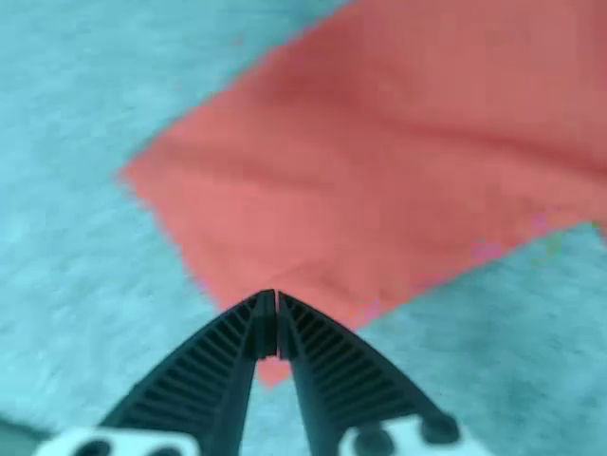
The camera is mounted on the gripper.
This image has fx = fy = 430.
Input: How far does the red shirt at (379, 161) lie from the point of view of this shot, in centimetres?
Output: 22.6 centimetres
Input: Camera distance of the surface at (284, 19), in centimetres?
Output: 22.9 centimetres
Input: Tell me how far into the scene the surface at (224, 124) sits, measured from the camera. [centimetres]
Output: 24.0 centimetres
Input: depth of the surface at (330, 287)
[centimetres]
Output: 23.3 centimetres
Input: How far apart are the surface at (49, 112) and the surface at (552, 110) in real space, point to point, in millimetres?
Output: 277 millimetres
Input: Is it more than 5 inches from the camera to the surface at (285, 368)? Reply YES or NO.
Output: YES
